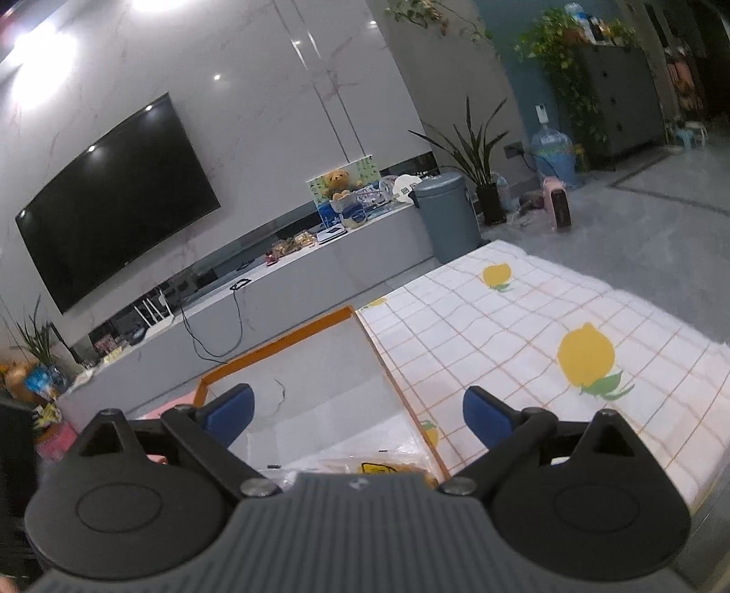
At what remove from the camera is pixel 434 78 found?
1618 mm

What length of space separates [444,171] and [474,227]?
1.754ft

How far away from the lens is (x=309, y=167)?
1655 mm

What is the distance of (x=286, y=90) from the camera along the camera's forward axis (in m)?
1.48

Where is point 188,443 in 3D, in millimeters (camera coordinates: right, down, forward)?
(-41, 32, 70)

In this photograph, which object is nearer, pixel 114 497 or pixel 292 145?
pixel 114 497

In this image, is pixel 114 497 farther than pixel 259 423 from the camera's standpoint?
No

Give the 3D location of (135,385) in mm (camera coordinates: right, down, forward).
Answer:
(-1207, 422, 1531)

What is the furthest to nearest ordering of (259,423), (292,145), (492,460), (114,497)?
(292,145) → (259,423) → (492,460) → (114,497)

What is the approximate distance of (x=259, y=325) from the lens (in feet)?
5.29

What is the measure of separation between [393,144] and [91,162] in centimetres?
163.7

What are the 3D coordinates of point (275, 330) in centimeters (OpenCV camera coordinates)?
(-41.2, 11.3, 164.1)

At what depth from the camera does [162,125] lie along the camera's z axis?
1292 mm

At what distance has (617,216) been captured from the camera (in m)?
1.30

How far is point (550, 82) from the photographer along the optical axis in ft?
5.69

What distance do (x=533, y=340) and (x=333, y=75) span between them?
67.82 inches

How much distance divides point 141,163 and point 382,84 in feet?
4.33

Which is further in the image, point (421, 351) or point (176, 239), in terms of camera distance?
point (176, 239)

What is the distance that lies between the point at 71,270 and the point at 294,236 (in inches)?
51.64

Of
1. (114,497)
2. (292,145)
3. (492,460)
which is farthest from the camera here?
(292,145)

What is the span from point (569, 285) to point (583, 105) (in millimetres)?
2187

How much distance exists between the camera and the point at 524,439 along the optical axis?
7.3 cm

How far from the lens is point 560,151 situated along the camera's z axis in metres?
1.68
